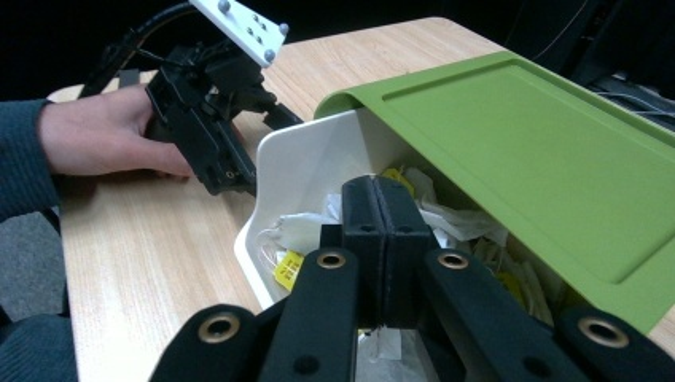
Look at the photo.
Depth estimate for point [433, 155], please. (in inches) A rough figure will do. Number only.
5
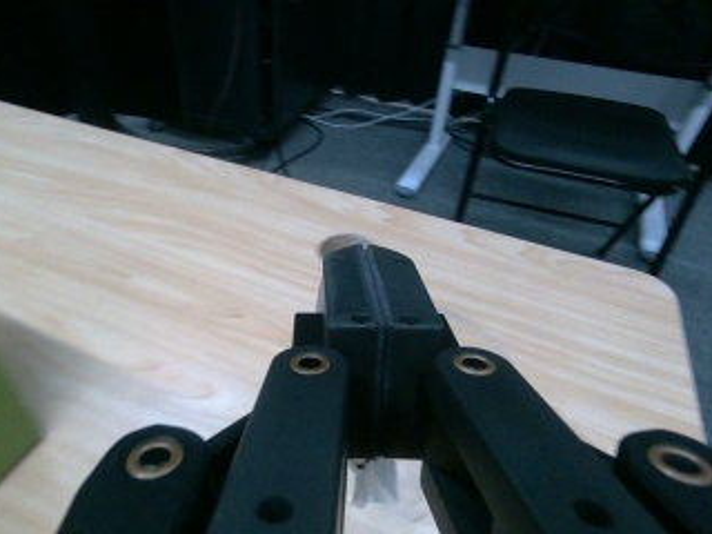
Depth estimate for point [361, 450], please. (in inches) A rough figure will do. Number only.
3
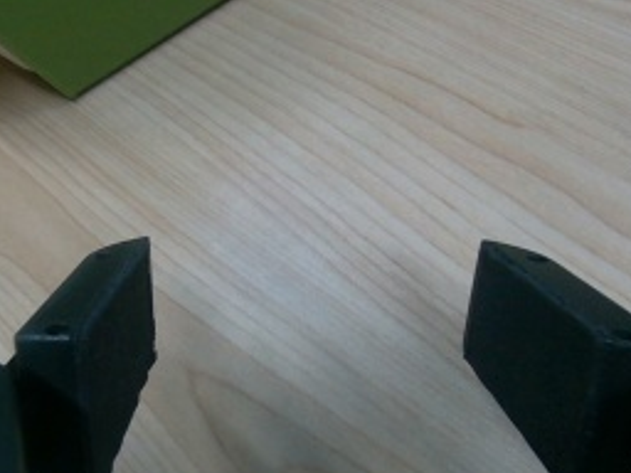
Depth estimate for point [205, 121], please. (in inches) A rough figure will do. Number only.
7
